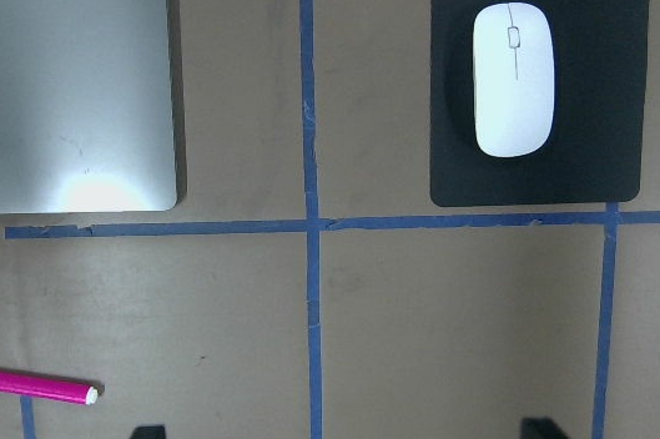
> How broad is the mouse, in mm?
My estimate is 58 mm.
> Before I go further, how long is the mouse, in mm?
I'd say 112 mm.
> Can you tell how far the mouse is from the camera, in mm?
Roughly 420 mm.
